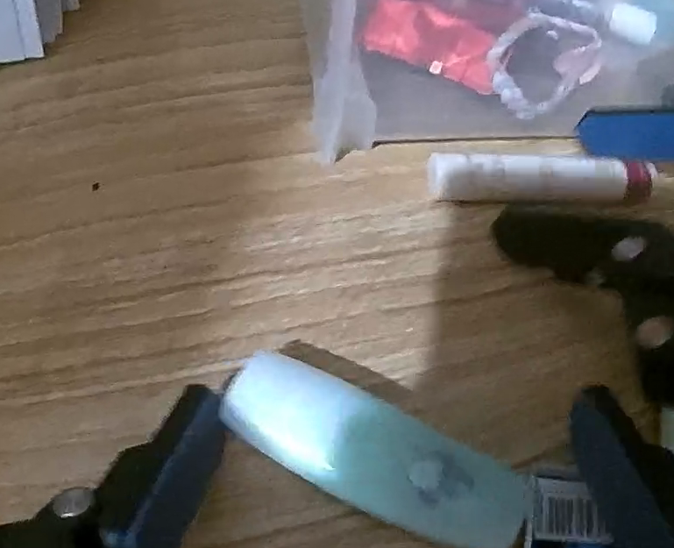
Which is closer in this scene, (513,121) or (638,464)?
(638,464)

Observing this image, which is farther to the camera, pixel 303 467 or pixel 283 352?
pixel 283 352

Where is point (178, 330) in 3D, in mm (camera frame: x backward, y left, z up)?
(-140, 43, -15)

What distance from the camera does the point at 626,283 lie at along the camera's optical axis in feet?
0.354

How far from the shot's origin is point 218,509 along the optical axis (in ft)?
0.377

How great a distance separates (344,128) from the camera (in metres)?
0.167

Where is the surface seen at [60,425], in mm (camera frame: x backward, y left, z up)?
(-122, 72, -39)

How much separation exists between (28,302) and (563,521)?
0.154 m

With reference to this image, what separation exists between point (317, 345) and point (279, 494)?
4.0 cm

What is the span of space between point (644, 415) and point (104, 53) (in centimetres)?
24.3

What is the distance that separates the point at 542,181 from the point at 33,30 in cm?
21.3

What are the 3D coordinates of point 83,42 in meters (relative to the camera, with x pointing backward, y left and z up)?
(-0.210, 0.118, 0.102)

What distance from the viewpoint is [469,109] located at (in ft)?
0.552

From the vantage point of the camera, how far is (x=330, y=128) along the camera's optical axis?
0.533 feet

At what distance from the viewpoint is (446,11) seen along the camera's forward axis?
0.130 metres

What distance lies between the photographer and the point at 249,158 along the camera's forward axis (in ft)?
0.574

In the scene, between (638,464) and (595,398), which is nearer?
(638,464)

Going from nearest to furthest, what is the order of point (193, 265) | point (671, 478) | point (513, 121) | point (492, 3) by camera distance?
1. point (671, 478)
2. point (492, 3)
3. point (193, 265)
4. point (513, 121)

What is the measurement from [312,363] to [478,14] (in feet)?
0.341

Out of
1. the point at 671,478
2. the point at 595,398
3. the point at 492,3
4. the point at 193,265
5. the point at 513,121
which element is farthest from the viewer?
the point at 513,121

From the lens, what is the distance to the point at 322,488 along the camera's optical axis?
112 millimetres

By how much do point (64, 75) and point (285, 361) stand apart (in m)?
0.164

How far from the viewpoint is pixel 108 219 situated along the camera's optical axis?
158mm
